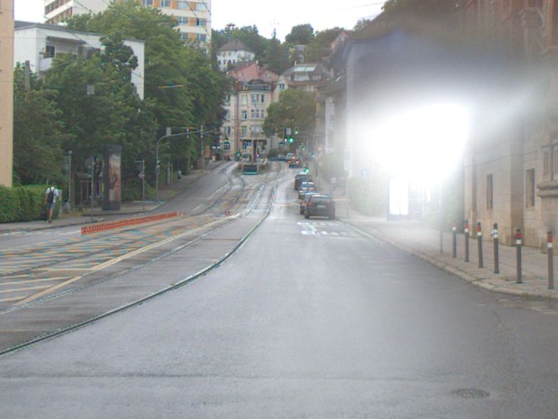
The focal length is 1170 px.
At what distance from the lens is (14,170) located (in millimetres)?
59215

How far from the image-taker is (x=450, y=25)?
5052cm

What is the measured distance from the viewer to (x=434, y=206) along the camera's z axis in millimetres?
51915

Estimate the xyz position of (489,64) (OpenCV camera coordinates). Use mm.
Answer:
(6509, -4262, 35607)

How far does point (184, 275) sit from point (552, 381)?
1165 centimetres

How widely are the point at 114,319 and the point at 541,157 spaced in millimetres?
18216

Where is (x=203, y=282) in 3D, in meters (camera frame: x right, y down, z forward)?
(-1.16, 1.06, 18.01)

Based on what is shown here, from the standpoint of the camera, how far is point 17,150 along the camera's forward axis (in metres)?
66.4

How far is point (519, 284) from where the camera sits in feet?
59.5

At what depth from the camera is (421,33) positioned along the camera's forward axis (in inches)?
2014

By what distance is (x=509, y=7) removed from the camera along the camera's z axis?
31.5 m

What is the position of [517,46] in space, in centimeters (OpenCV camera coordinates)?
(638, -415, 3092)

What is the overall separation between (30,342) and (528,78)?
71.6 ft

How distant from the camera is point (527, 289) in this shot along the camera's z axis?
57.7 feet

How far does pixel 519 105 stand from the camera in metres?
30.9
